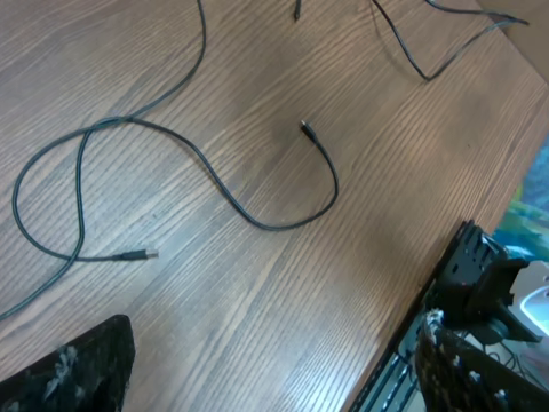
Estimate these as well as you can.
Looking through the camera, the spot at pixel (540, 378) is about 148.4 cm away.
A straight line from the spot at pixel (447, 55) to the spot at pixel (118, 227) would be 62.4 cm long.
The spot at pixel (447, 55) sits 66.6 cm from the camera.
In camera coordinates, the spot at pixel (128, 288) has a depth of 42.1 cm.
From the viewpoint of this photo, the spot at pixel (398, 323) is 52.4 cm away.
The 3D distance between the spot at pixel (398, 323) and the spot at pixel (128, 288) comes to 36.4 cm.
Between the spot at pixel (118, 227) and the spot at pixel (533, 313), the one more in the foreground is the spot at pixel (533, 313).
